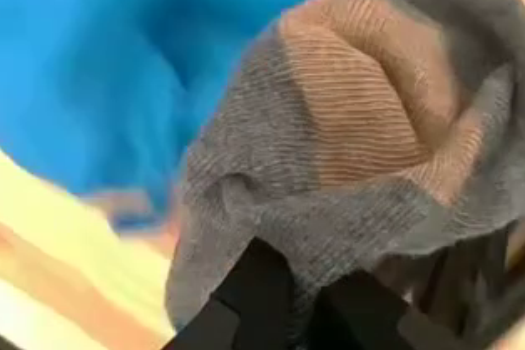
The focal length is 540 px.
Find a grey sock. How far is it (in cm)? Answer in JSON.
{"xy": [383, 126], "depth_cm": 9.7}
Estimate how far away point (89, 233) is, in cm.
28.2
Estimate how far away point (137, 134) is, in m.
0.265
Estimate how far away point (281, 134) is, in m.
0.100
